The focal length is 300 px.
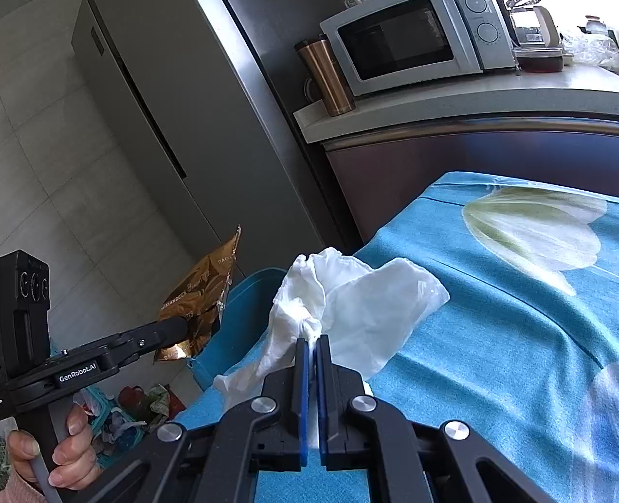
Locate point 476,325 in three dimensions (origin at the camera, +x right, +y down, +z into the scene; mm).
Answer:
(117, 50, 181)

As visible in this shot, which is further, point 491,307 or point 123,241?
point 123,241

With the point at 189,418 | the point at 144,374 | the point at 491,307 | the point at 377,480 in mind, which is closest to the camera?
the point at 377,480

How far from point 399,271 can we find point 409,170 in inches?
20.79

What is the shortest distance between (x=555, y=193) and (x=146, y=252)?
1485mm

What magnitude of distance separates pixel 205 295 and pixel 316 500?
153mm

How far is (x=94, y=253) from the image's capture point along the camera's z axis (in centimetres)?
110.6

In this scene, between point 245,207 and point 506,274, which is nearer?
point 506,274

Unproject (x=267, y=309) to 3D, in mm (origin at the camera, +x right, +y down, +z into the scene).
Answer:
(-71, 98, 500)

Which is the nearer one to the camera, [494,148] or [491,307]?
[491,307]

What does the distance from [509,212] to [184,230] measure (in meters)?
1.29

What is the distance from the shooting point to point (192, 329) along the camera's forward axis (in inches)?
7.96

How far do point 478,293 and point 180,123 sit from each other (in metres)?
0.87

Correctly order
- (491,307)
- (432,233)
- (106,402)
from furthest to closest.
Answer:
(106,402), (432,233), (491,307)

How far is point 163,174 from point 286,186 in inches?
25.36

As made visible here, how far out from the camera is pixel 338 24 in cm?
61.1

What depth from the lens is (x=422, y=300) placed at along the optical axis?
120 millimetres

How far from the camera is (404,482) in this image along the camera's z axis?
0.04 metres

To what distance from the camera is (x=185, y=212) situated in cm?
114.4

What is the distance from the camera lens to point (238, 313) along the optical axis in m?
0.47

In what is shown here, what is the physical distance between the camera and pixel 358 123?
58.4cm

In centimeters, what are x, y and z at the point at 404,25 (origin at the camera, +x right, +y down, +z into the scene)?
(21.7, -53.1, 52.3)

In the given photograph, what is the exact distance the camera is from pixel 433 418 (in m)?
0.14
